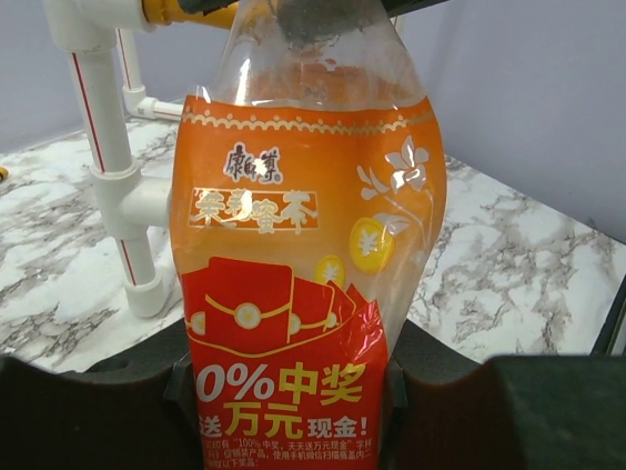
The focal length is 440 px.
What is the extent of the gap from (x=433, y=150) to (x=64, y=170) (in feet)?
2.020

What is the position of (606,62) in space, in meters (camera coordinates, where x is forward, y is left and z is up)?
(0.564, -0.393, 0.230)

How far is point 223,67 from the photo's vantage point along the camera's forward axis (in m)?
0.083

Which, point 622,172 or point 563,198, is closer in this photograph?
point 622,172

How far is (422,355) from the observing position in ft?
0.266

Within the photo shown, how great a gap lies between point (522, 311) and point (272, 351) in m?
0.488

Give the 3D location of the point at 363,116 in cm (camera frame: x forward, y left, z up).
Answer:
(8.4, -1.0, 2.3)

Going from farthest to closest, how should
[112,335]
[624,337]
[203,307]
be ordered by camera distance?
[624,337] → [112,335] → [203,307]

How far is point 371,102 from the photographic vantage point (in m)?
0.086

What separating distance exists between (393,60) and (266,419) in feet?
0.246

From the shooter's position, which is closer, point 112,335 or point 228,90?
point 228,90

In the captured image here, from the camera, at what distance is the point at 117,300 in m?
0.441

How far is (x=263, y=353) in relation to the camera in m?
0.076

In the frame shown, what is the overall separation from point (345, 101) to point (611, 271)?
24.33 inches

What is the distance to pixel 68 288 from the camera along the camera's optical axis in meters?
0.445

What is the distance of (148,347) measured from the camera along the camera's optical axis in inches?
3.46

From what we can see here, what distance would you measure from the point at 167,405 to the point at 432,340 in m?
0.053

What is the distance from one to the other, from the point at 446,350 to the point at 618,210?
0.706m

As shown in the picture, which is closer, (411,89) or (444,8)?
(411,89)

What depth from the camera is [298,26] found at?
0.286ft

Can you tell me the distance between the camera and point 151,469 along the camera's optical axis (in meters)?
0.067

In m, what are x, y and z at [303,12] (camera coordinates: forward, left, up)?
(0.088, 0.002, 0.046)

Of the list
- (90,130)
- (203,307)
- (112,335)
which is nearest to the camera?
(203,307)
